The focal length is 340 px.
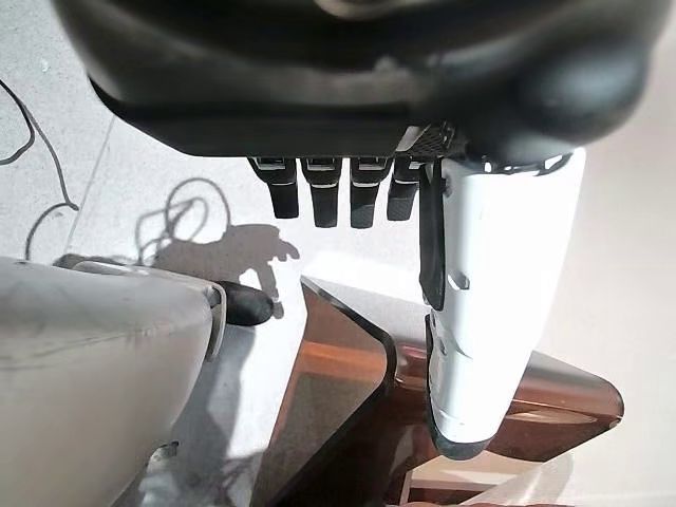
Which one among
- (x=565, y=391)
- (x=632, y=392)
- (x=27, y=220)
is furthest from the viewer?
(x=632, y=392)

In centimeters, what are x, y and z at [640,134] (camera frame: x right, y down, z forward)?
(84.0, -33.5, 99.3)

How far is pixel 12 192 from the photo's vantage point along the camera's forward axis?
18.47 inches

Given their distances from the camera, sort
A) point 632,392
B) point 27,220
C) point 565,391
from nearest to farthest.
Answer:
point 565,391 < point 27,220 < point 632,392

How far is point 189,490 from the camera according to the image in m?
0.49

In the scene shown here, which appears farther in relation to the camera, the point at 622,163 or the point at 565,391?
the point at 622,163

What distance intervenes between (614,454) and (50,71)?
132.4 cm

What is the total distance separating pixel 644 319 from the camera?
0.90 metres

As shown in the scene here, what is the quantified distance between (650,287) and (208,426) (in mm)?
1102

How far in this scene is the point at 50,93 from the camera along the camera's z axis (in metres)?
0.50

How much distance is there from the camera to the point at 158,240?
0.52m

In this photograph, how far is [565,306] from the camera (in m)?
0.81

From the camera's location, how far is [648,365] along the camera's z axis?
0.88 meters

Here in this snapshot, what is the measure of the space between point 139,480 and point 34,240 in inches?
14.19

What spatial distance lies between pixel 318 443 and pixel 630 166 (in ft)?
3.52

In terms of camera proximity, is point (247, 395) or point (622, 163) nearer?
point (247, 395)

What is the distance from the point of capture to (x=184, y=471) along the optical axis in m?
0.49

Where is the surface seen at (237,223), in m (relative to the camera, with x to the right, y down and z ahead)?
(-0.187, -0.044, 0.569)

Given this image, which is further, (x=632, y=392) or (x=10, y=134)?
(x=632, y=392)

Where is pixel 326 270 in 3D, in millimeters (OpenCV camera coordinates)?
(-41, 38, 615)

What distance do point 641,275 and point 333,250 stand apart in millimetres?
856

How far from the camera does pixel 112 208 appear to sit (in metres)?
0.51

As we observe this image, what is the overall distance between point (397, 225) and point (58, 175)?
54.9 centimetres
